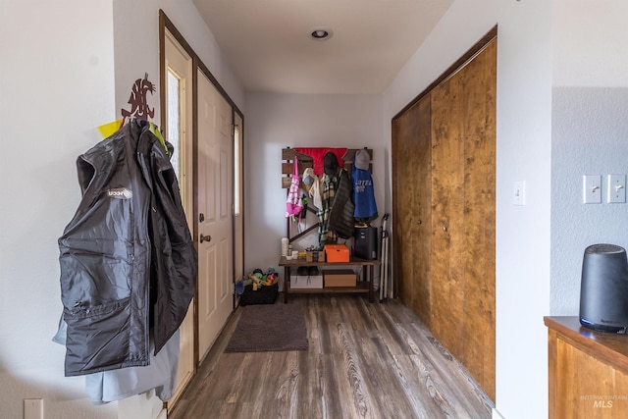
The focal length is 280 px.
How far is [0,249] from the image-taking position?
1086mm

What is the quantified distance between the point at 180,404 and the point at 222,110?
222 cm

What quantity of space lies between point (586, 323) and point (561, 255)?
272 mm

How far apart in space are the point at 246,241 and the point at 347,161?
5.29 feet

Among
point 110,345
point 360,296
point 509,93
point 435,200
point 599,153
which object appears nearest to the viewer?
point 110,345

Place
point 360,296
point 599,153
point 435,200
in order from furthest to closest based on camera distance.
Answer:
point 360,296 → point 435,200 → point 599,153

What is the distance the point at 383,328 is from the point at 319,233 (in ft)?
4.26

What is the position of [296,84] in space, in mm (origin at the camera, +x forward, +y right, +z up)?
(3262, -199, 1444)

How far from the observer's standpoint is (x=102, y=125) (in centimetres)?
109

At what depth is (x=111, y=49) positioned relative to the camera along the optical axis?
1088mm

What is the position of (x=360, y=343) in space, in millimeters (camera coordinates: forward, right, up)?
(2293, 380, -1095)

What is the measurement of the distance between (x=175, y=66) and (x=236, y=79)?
1.52m

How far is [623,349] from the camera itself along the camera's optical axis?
84cm

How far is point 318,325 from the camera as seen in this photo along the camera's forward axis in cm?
263

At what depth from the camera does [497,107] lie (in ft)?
5.00

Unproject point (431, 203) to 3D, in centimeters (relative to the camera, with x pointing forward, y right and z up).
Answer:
(236, 98, 5)

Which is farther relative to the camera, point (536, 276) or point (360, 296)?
point (360, 296)

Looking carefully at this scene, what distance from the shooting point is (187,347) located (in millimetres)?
1826

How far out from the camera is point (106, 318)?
88cm

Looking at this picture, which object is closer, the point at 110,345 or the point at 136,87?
the point at 110,345

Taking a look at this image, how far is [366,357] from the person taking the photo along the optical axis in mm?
2094

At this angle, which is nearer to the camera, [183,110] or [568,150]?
[568,150]

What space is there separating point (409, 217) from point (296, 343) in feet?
5.28
